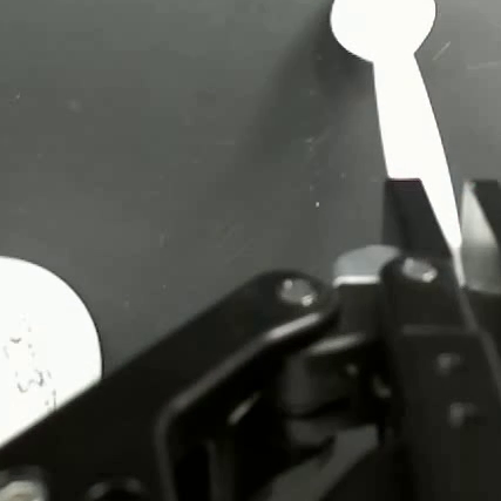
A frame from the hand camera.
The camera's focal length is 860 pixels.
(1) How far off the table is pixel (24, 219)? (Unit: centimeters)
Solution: ~0.0 cm
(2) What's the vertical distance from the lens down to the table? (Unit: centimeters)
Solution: ~28.0 cm
